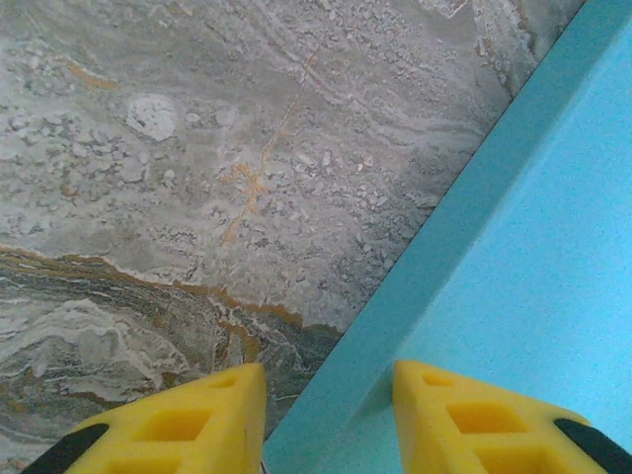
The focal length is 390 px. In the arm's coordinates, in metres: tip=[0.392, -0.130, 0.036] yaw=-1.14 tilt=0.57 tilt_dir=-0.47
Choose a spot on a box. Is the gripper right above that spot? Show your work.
Box: at (513, 276)
Going straight down, the gripper lands at: (294, 353)
Error right in the picture ~ 0.057 m
Error up in the picture ~ 0.021 m
Picture right, in the arm's axes = (cos(yaw), sin(yaw)) = (cos(-1.14), sin(-1.14)) = (0.418, -0.909)
Picture up, in the arm's axes = (-sin(yaw), cos(yaw)) = (0.909, 0.418)
Move = error right * picture right + error up * picture up = 0.057 * (0.418, -0.909) + 0.021 * (0.909, 0.418) = (0.043, -0.043) m
Goal = tip + move = (0.392, -0.130) + (0.043, -0.043) = (0.435, -0.173) m
Length of the move = sqrt(0.043**2 + (-0.043)**2) = 0.061 m
Lined up (within 0.02 m)? 0.061 >= 0.02, so no
